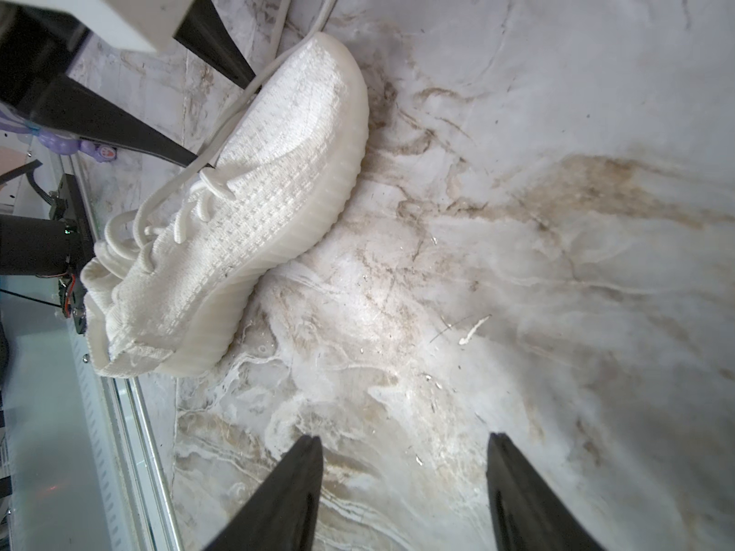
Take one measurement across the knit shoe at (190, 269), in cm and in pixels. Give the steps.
Physical size: about 21.7 cm
Edge pixels: (93, 365), (366, 98)
Size in pixels = sqrt((366 - 93)^2 + (365 - 98)^2) = 382 px
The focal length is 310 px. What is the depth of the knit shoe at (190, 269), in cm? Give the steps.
Depth = focal length * physical size / size in pixels = 310 * 21.7 / 382 = 17.6 cm
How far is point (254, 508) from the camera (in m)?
0.065
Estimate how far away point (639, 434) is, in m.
0.110
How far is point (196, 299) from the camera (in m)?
0.175
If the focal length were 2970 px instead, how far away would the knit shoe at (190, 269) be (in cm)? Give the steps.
Depth = focal length * physical size / size in pixels = 2970 * 21.7 / 382 = 168.7 cm
